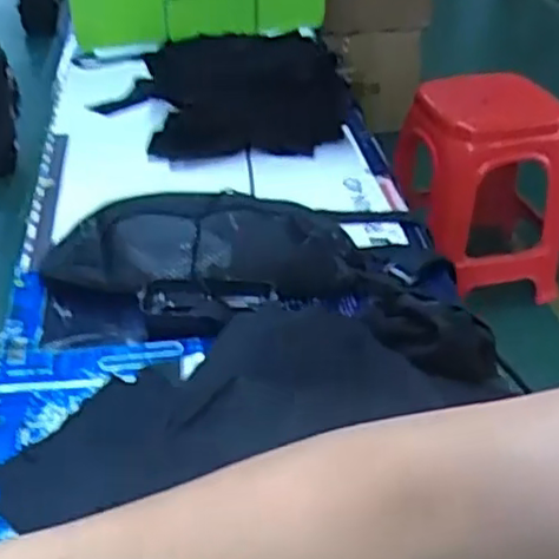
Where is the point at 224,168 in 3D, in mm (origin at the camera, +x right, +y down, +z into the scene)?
(-62, -124, 883)

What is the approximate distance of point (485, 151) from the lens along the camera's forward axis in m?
1.639

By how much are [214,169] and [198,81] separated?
0.315 ft

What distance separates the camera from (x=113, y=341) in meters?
0.629

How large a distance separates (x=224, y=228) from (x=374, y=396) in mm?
227

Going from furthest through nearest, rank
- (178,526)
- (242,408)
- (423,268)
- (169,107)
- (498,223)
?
1. (498,223)
2. (169,107)
3. (423,268)
4. (242,408)
5. (178,526)

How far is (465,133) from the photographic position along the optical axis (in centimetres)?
166.3

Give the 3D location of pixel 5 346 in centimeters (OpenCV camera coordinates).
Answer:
(-21.9, 5.3, 60.7)

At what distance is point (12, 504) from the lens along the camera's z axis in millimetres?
477

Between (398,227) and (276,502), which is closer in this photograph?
(276,502)

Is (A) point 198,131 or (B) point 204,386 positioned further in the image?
(A) point 198,131

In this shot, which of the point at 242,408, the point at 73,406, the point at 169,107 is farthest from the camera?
the point at 169,107

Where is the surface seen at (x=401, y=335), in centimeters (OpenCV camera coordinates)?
(9.2, 4.3, 58.7)

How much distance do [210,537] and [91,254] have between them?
0.415 meters

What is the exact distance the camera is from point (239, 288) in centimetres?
65.5

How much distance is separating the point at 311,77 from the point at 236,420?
535 millimetres

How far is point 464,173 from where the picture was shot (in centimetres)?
164.9

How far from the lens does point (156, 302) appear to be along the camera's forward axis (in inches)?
25.60

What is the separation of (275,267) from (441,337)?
0.515 ft

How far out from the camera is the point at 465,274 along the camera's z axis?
5.682ft

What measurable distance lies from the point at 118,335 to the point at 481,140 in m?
1.193

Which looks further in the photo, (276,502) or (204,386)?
(204,386)

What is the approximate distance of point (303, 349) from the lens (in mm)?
503
